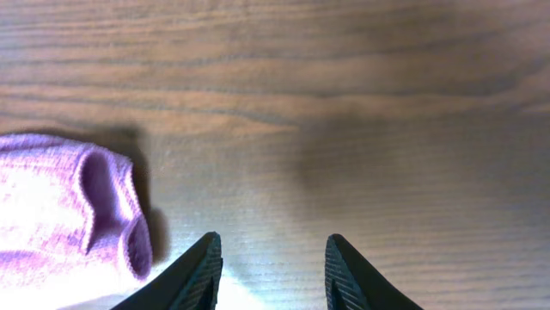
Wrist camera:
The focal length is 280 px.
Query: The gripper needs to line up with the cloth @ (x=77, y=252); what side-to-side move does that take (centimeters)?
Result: left by 11.0 centimetres
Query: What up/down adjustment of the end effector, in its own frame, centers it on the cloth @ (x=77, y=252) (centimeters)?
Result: down by 4.4 centimetres
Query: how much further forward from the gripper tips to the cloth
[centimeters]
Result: around 4.6 centimetres
